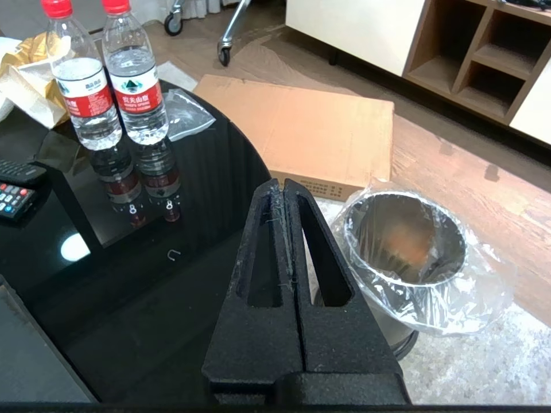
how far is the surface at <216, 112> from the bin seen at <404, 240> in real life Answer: distance from the bin seen at <404, 240> to the surface at <216, 112> is roughly 44.1 cm
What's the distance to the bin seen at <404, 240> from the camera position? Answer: The bin seen at <404, 240> is at a depth of 75.5 cm.
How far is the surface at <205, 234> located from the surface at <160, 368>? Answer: A straight line from the surface at <205, 234> to the surface at <160, 368> would be 16.3 cm long.
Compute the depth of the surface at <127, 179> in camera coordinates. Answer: The surface at <127, 179> has a depth from the camera of 51.2 cm.
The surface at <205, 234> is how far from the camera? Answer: The surface at <205, 234> appears at a camera distance of 45.3 cm.
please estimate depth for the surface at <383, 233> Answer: The surface at <383, 233> appears at a camera distance of 76.9 cm.
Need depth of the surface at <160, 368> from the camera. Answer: In camera coordinates, the surface at <160, 368> has a depth of 34.6 cm.
